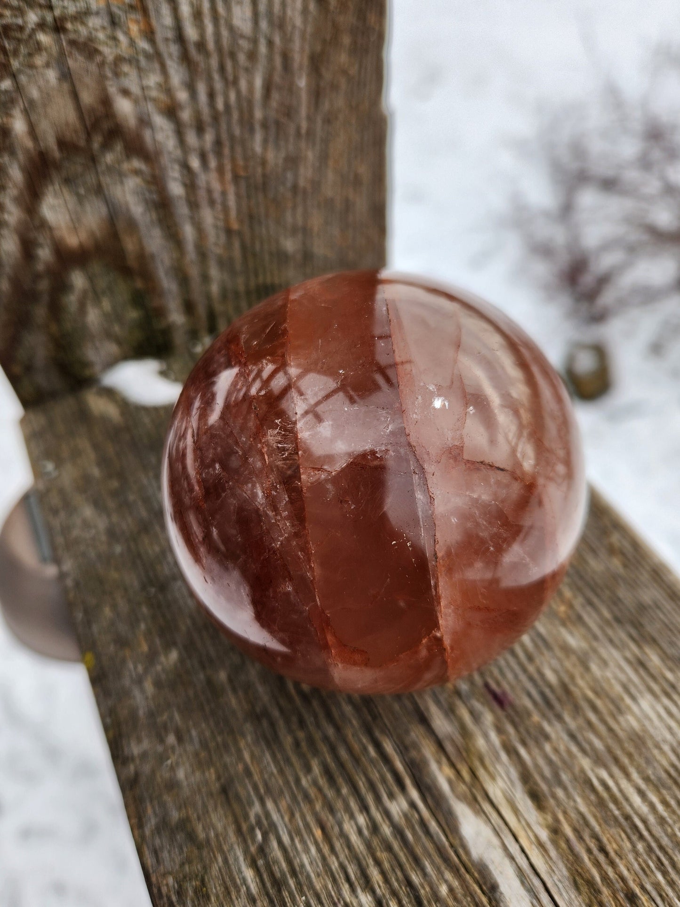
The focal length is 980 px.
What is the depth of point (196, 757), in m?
0.202
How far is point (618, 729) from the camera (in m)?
0.205
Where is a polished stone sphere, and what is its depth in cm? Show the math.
Location: (372, 482)
Opposite edges: (180, 402), (565, 561)
Size in the image = √((565 − 180)² + (561 − 402)²) = 417 px
Actual size ≈ 7.4 cm
Depth = focal length × actual size / size in the image = 980 × 7.4 / 417 = 17.4 cm
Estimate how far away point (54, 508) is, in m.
0.239
